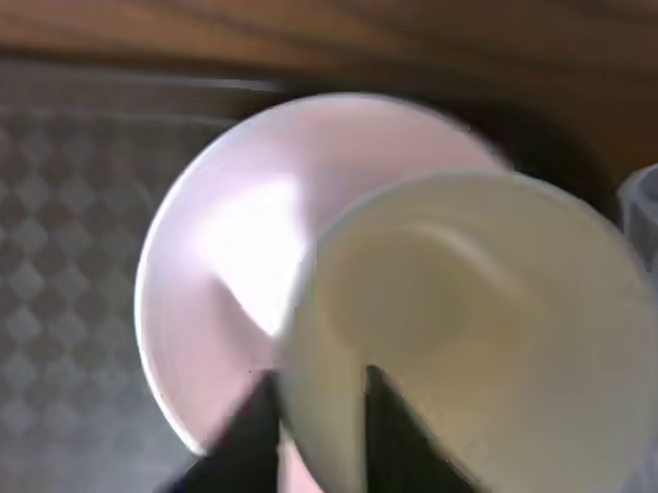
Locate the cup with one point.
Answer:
(480, 329)

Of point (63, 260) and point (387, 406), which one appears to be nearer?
point (387, 406)

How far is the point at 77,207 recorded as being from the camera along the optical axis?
17.1cm

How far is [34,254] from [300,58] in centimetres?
13.1

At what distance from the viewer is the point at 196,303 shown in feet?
0.52

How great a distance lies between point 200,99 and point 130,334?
3.82 inches

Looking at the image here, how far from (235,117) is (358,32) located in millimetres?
60

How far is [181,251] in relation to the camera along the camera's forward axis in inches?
6.03

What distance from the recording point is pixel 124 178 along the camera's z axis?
0.17 metres

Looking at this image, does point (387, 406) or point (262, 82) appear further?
point (262, 82)

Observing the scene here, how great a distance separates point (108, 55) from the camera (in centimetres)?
17.4

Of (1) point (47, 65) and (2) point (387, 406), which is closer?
(2) point (387, 406)

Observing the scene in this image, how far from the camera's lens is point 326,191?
0.538 feet

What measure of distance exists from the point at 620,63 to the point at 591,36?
16mm

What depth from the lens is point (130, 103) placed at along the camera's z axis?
172 millimetres

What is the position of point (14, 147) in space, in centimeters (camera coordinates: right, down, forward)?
(-12.5, -4.0, 17.0)

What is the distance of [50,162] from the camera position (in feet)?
0.56

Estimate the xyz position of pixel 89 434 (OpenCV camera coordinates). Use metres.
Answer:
(-0.095, 0.075, 0.172)

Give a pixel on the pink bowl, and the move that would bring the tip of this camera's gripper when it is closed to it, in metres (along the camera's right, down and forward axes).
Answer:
[207, 260], offset (-0.041, -0.029, 0.067)
